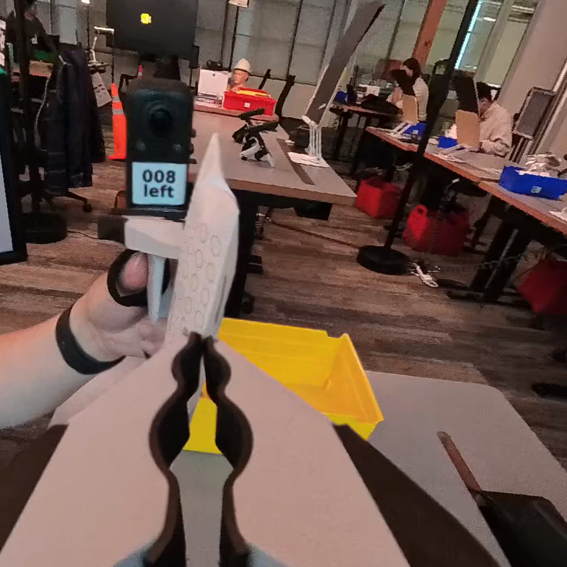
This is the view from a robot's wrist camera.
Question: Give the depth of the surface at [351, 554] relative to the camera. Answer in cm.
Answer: Around 6.5 cm

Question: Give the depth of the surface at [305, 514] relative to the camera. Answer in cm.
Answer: Around 7.1 cm

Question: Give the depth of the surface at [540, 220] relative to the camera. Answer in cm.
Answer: Around 271.6 cm

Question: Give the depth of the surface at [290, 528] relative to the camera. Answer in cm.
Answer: Around 6.8 cm

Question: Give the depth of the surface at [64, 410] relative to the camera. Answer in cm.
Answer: Around 58.1 cm

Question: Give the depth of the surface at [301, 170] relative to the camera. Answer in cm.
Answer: Around 206.6 cm

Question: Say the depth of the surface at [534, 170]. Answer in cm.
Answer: Around 301.3 cm

